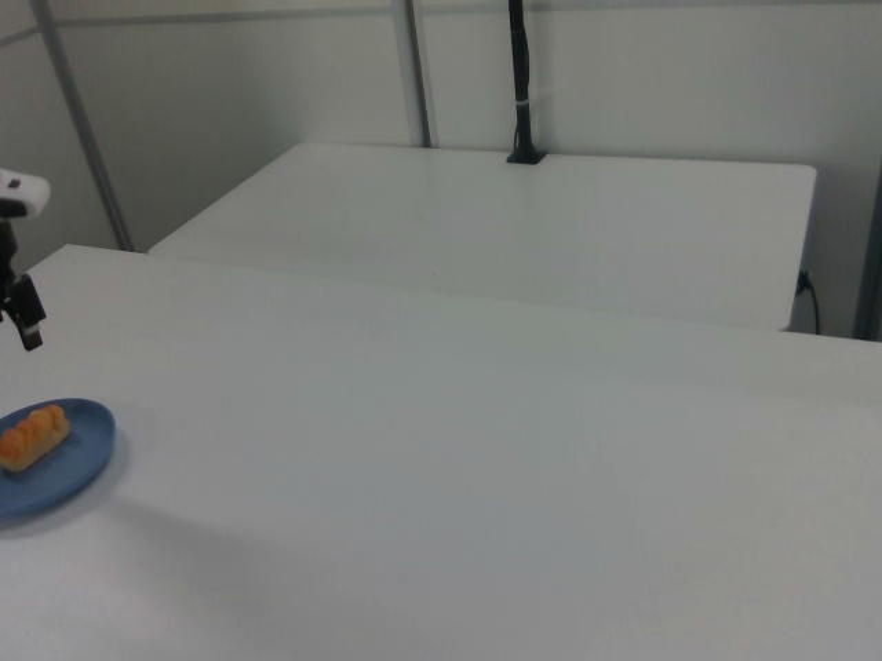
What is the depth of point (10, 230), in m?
0.988
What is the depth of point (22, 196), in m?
0.938
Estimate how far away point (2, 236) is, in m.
0.970
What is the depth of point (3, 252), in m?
0.977
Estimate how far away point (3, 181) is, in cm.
95.2
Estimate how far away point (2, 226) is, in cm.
96.8
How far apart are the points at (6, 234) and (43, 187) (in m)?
0.071
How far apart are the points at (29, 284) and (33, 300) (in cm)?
2.1
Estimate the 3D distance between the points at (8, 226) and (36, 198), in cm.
6.9
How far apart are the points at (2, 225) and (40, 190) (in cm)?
6.2
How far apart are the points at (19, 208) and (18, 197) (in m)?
0.013
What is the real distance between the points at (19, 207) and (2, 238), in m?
0.059
